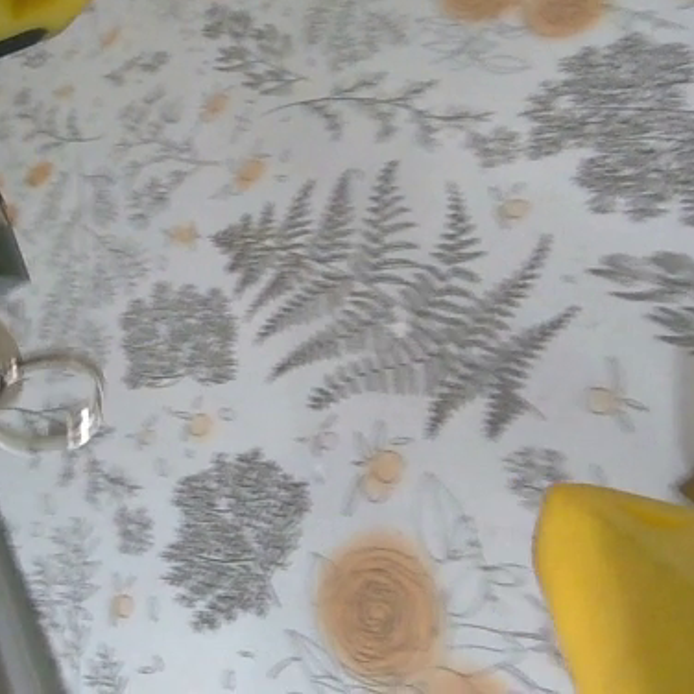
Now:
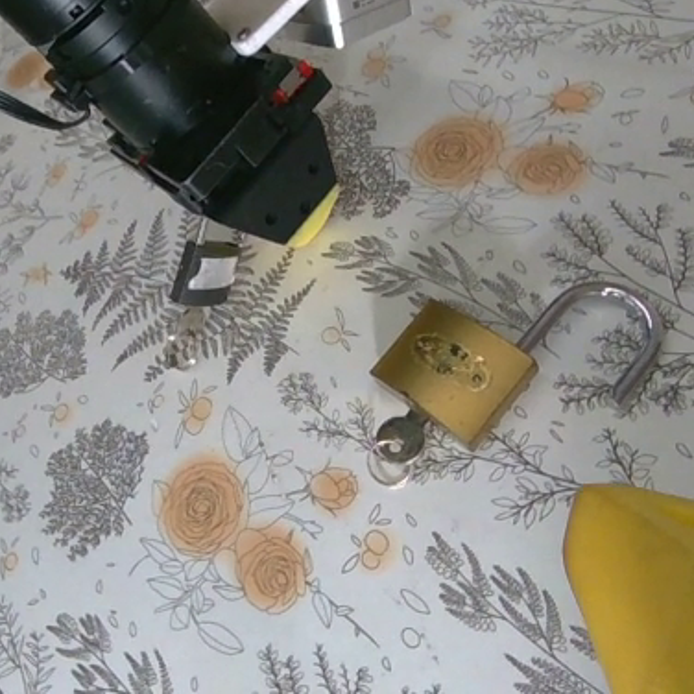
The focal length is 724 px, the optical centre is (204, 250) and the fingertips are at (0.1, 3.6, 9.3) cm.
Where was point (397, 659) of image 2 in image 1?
out of view
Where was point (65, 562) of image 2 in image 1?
[189, 629]
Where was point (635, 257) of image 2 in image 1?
out of view
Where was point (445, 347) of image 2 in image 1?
out of view
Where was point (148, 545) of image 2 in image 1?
[299, 643]
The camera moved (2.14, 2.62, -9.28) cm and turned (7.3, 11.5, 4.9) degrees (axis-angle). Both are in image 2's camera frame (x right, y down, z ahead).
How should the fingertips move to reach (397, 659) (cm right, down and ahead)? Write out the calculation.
Same point in image 1: out of view, so can't triangulate
Depth by eye ~ 23.8 cm
Right of the camera ~ 6.4 cm
Down from the camera ~ 13.6 cm
Offset = (right, down, depth) - fingertips = (6.4, 13.6, 23.8) - (0.1, 3.6, 9.3) = (6.3, 10.0, 14.5) cm
If I closed now, would that point be between the fingertips? no
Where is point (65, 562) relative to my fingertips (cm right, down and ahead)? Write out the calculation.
Same point in image 1: (189, 629)
Lens distortion: small
With the camera's turn undone = (189, 629) rotated by (-7.3, -11.5, -4.9) degrees = (74, 772)
Disparity in y = 772 - 562 = 210 px
Pixels from centre = 772 - 250 = 522 px
Depth = (focal length * move down - pixels from centre * move ahead) / disparity = (724 * 2.62 - 522 * (-9.28)) / 210 = (1896.88 - (-4844.16)) / 210 = 6741.04 / 210 = 32.1 cm
Right of the camera = (x - centre x) * depth / focal length = (65 - 204) * 32.1 / 724 = -6.2 cm
Down from the camera = (y - centre y) * depth / focal length = (562 - 250) * 32.1 / 724 = 13.8 cm
Offset = (right, down, depth) - fingertips = (-6.2, 13.8, 32.1) - (0.1, 3.6, 9.3) = (-6.3, 10.2, 22.8) cm
If I closed now, would that point be between the fingertips? no
